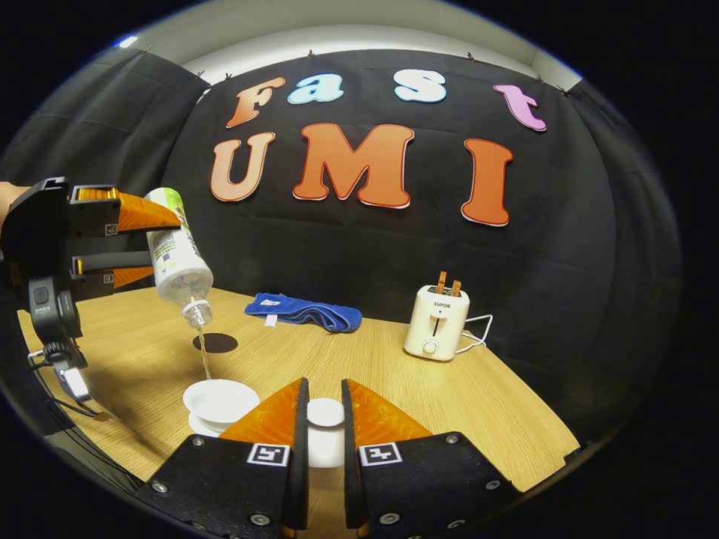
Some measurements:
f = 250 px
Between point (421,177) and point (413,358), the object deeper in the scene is point (421,177).
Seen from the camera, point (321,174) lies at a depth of 0.65 m.
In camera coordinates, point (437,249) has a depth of 0.62 m.
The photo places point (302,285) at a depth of 0.72 m.
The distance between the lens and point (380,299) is 0.68 m.
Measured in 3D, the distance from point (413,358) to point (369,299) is 0.26 m.
